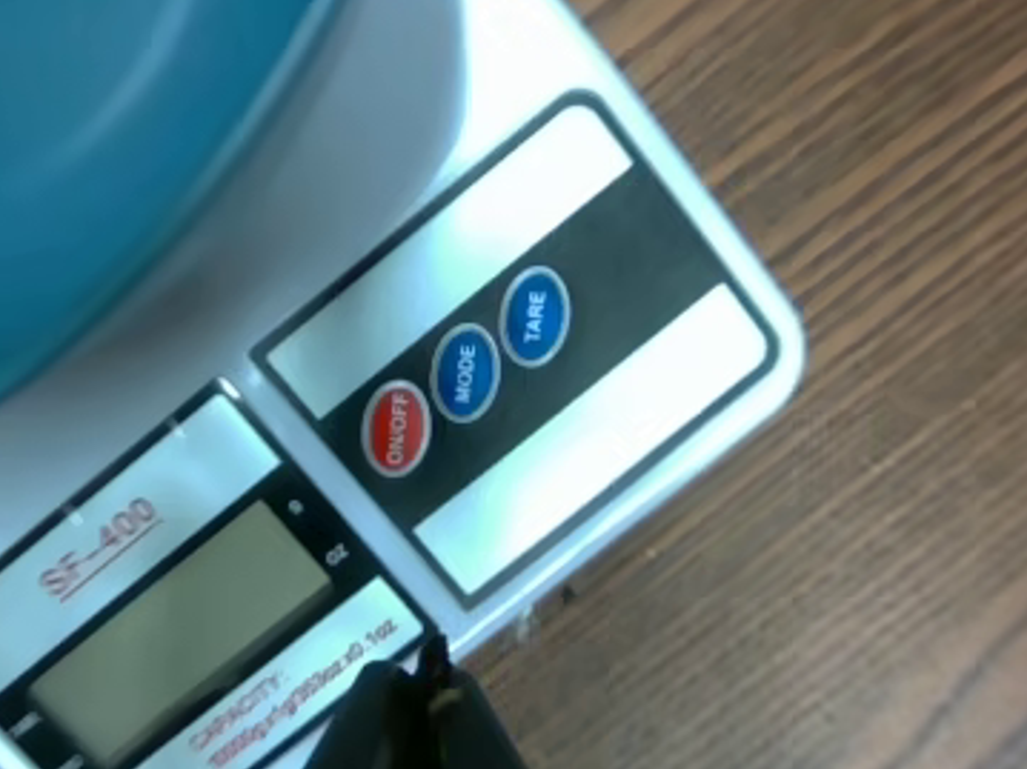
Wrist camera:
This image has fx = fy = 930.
1. Which horizontal direction in the frame leads the white scale near (373, 418) to the display?
left
2. To reach the display, which vertical direction in the picture must the white scale near (373, 418) travel?
down
3. Given a 0.036 m finger opening, is the display narrow enough?
yes
